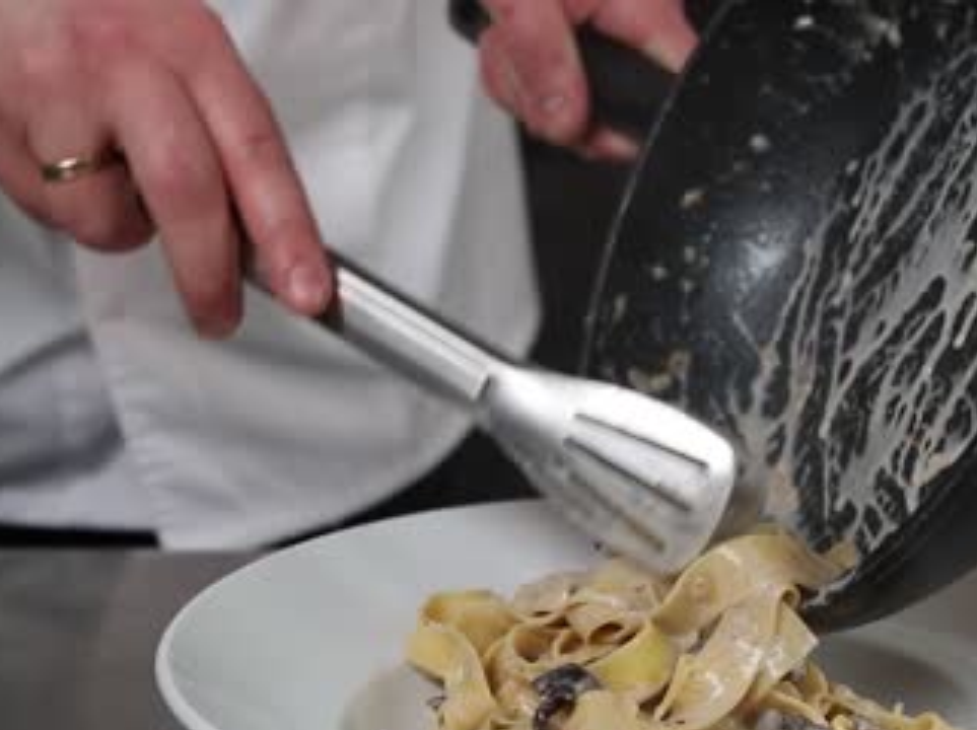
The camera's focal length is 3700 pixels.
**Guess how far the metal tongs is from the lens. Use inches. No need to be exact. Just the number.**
41

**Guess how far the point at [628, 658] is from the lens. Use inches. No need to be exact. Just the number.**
40

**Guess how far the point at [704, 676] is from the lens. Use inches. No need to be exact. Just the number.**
40

